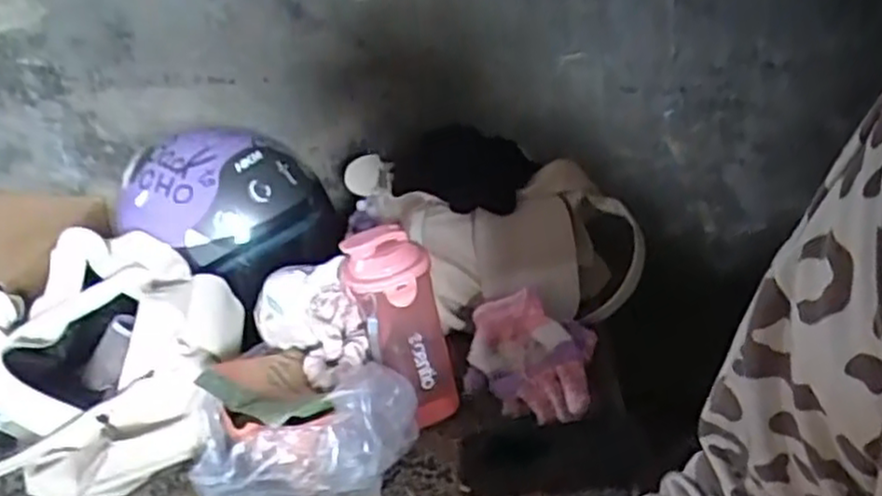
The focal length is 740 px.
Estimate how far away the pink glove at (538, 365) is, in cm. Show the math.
Edge pixels: (523, 289), (523, 414)
Real size ≈ 12.7 cm
Size in pixels = 414 - 289 = 125 px
Depth = focal length × real size / size in pixels = 740 × 12.7 / 125 = 75.2 cm
